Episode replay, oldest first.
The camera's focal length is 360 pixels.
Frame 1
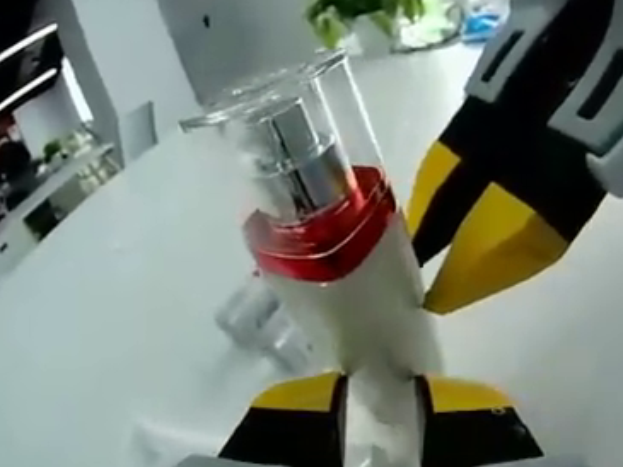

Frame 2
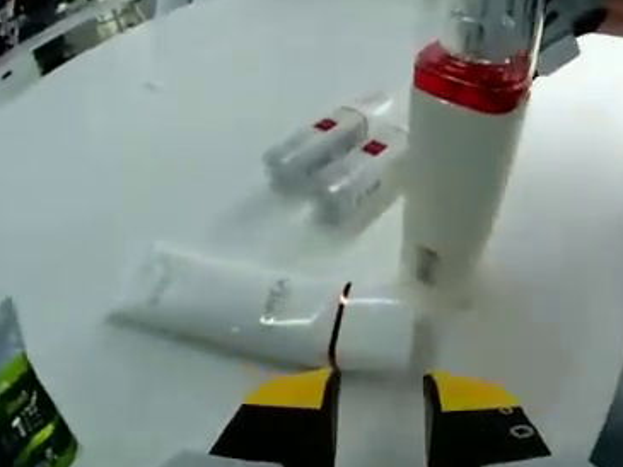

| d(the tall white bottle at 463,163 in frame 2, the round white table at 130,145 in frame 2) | 13 inches. |
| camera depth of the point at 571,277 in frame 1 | 7 inches. |
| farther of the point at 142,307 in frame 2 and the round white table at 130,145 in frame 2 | The round white table at 130,145 in frame 2. |
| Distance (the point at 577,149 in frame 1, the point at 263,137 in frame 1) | 3 inches. |
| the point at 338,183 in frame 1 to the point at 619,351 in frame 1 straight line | 7 inches. |
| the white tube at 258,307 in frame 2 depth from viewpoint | 7 inches. |
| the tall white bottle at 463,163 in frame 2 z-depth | 5 inches. |
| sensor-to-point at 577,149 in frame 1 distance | 3 inches. |
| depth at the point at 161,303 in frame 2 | 8 inches. |
